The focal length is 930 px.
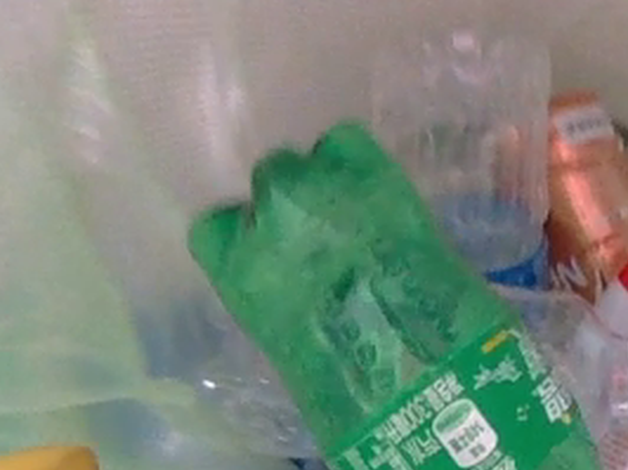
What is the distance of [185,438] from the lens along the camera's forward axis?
0.277 meters

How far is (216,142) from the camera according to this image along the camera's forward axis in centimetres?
27.4

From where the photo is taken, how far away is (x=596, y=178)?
33.3 cm

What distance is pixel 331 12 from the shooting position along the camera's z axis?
0.935 feet

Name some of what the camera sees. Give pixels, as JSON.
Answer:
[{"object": "green bottle", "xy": [430, 423]}]
